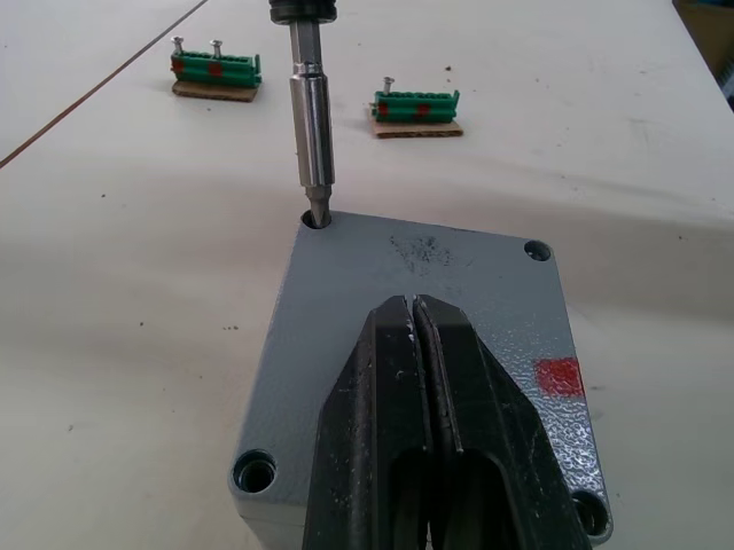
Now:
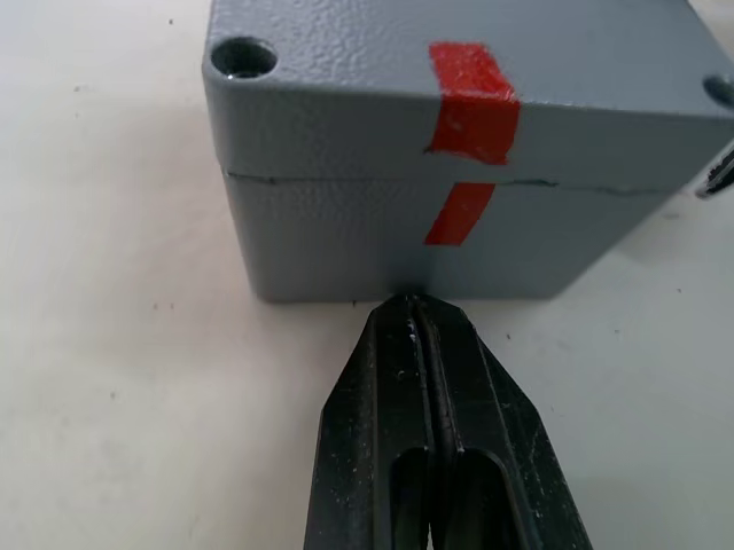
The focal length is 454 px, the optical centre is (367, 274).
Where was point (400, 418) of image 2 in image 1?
on the gripper
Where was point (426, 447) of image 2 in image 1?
on the gripper
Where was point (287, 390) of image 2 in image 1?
out of view
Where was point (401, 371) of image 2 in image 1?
on the gripper
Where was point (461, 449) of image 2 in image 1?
on the gripper
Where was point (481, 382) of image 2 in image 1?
on the gripper
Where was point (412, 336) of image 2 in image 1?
on the gripper
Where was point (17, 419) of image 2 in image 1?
out of view
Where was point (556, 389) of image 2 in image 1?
out of view
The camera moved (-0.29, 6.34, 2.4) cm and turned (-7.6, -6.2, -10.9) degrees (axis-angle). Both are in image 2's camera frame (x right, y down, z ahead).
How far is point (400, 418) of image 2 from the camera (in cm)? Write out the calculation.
Same point in image 1: it moves with the camera, so can't triangulate
Depth by eye ≈ 6.1 cm
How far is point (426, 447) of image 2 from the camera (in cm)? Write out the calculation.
Same point in image 1: it moves with the camera, so can't triangulate
Depth by eye ≈ 5.7 cm
